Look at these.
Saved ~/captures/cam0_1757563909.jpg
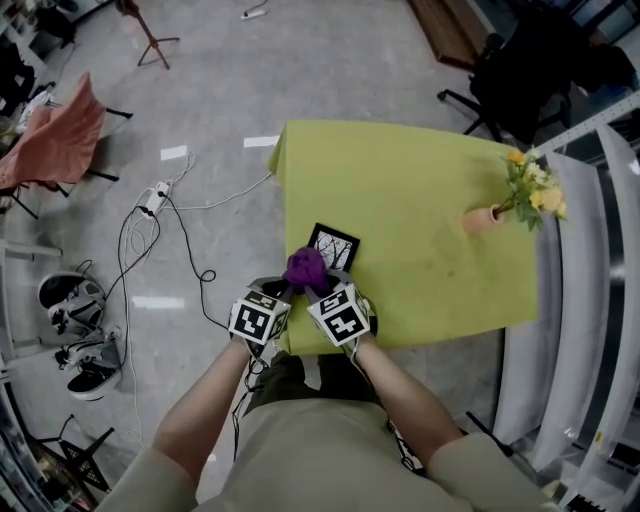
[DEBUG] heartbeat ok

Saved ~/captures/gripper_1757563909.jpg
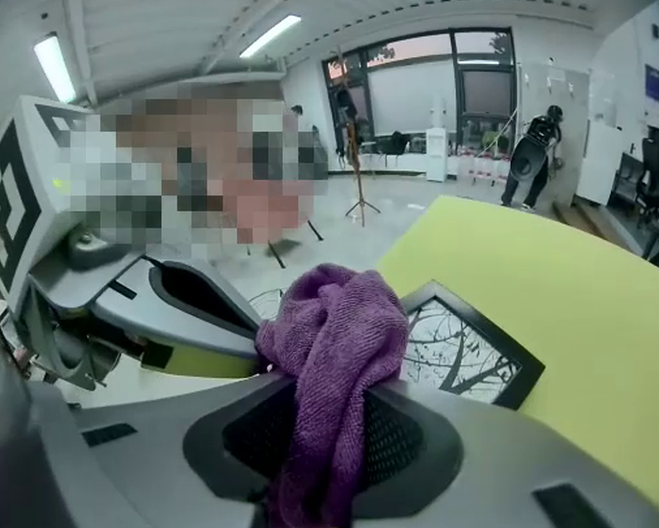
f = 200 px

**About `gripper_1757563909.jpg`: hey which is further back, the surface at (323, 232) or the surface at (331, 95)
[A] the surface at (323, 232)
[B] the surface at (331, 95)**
B

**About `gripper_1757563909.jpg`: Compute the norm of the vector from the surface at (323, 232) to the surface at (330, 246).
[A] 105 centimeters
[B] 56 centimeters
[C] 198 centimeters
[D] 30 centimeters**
D

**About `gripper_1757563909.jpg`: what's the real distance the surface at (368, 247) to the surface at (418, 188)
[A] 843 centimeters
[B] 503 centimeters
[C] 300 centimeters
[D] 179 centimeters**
D

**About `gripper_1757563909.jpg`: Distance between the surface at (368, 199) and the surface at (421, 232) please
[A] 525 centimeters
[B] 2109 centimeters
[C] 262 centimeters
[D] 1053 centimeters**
C

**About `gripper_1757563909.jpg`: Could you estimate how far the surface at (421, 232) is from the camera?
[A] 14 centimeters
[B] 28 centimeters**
B

